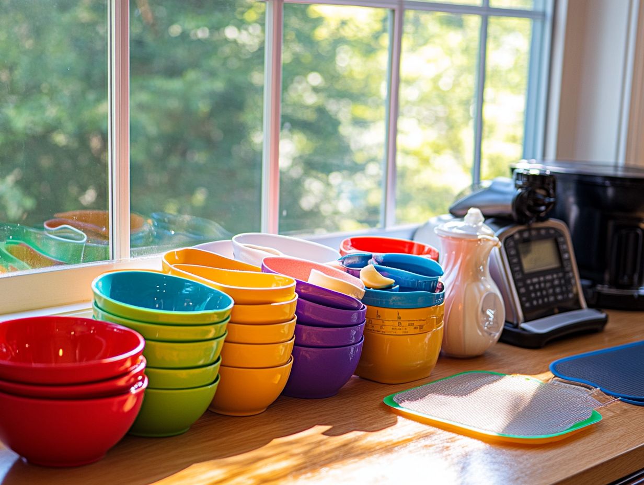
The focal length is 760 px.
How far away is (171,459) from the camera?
35.6 inches

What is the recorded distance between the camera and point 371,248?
145 centimetres

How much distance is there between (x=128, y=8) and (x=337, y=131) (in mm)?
592

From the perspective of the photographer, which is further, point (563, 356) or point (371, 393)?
point (563, 356)

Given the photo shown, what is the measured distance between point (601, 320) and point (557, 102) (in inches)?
31.1

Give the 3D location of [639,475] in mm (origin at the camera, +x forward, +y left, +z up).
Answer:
(1032, -433, -318)

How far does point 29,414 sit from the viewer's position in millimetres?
799

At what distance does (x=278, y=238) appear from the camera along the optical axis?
4.52ft

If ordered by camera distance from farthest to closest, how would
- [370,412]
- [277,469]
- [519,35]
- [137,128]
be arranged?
[519,35] → [137,128] → [370,412] → [277,469]

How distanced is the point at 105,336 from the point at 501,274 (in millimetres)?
808

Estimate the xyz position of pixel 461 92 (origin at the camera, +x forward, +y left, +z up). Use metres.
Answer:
(1.97, -0.36, 0.39)

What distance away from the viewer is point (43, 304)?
124 cm

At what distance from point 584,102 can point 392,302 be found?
124 centimetres

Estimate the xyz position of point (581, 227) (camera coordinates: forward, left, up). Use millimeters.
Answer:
(1747, -599, 36)

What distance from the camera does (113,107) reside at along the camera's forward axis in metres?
1.28

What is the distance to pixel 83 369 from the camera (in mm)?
811

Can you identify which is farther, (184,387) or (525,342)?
(525,342)

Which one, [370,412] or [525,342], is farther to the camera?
[525,342]

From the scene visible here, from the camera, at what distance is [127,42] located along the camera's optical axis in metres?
1.28

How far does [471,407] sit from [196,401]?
1.32 ft

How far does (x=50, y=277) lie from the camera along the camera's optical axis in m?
1.25

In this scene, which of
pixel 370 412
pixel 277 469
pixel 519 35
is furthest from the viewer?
pixel 519 35

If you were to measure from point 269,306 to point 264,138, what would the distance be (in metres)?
0.62
